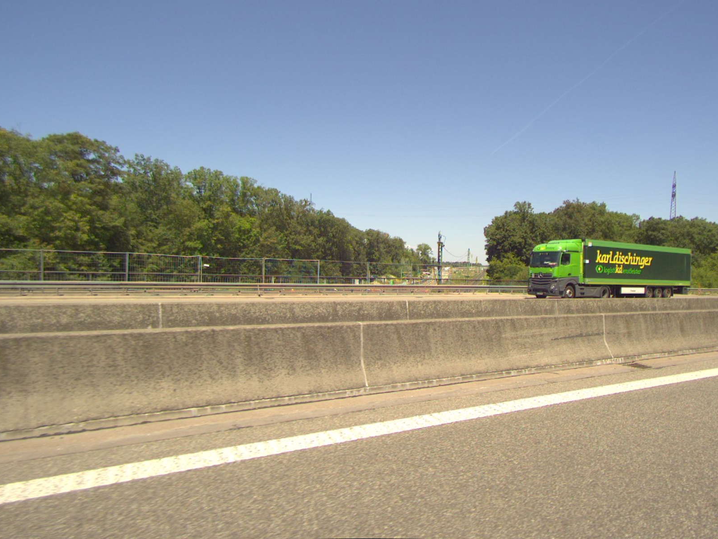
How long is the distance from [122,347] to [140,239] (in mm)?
76736

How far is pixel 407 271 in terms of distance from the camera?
3076 centimetres

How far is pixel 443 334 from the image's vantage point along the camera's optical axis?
248 inches

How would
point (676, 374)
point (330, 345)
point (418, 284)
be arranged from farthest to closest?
point (418, 284), point (676, 374), point (330, 345)

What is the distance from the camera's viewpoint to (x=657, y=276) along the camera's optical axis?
33.4m

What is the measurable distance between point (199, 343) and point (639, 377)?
235 inches

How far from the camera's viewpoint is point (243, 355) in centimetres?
494

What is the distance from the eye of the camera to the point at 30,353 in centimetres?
408

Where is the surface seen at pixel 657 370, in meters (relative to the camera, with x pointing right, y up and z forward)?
(4.68, -1.52, 6.79)

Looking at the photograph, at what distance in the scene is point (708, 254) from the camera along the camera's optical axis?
232ft

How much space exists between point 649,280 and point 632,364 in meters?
31.9

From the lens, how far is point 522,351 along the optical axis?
6.89 m

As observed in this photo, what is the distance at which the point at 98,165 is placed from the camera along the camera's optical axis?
69973 mm

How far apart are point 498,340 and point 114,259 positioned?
7191 cm

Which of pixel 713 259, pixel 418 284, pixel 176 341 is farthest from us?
pixel 713 259

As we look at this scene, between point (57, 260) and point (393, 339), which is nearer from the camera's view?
point (393, 339)

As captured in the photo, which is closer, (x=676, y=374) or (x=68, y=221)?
(x=676, y=374)

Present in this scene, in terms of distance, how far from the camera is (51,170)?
5422 cm

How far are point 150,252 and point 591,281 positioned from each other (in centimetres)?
6630

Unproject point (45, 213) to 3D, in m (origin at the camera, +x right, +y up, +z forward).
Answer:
(-37.93, 6.56, 54.70)

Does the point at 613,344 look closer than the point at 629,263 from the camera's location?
Yes

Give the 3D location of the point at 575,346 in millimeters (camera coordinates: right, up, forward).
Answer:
(3761, -1272, 7530)

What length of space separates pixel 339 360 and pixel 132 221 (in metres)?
83.8
